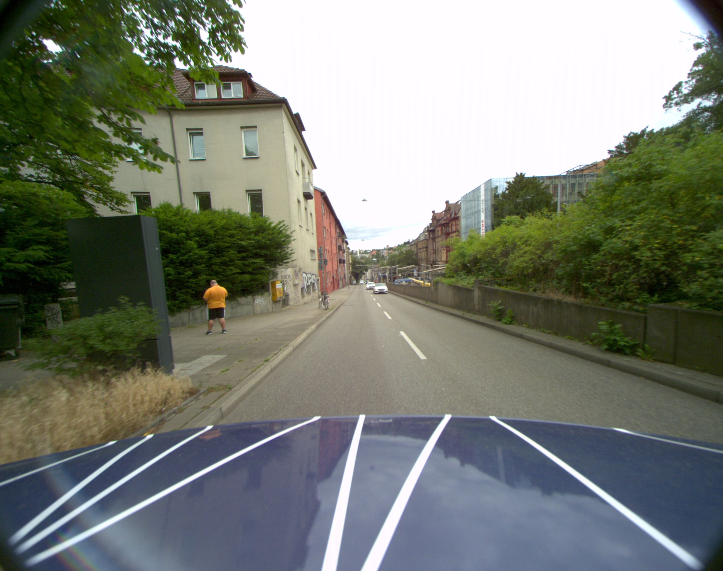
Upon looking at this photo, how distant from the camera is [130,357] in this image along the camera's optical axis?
8.82ft

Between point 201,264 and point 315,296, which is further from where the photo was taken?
point 315,296

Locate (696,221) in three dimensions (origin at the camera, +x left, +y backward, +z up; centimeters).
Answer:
(-558, -425, 111)

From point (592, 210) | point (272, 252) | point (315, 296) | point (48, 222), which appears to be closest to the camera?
point (592, 210)

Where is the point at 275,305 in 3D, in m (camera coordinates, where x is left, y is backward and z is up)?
(4.66, -13.55, -0.92)

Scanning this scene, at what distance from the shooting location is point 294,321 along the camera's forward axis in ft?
35.2

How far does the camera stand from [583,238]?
5.32 m

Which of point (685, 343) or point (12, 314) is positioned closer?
point (685, 343)

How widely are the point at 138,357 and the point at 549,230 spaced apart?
9.52 meters

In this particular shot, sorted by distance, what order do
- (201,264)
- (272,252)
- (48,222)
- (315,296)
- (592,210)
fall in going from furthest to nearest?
1. (315,296)
2. (272,252)
3. (201,264)
4. (48,222)
5. (592,210)

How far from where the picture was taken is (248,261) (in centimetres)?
1070

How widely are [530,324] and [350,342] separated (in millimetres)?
4951

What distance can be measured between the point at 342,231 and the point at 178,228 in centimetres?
6018

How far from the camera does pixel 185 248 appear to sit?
8436mm

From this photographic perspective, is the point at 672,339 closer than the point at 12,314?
Yes

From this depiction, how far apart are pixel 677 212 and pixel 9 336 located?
46.8 ft

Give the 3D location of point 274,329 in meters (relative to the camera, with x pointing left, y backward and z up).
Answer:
(3.11, -8.91, -1.46)

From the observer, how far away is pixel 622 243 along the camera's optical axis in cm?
460

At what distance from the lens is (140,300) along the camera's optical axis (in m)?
3.85

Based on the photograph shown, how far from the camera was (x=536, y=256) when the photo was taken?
7369 mm

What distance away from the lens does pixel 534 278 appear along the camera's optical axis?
752 cm

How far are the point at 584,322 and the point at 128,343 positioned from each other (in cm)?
754

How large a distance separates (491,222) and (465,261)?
39.2 m
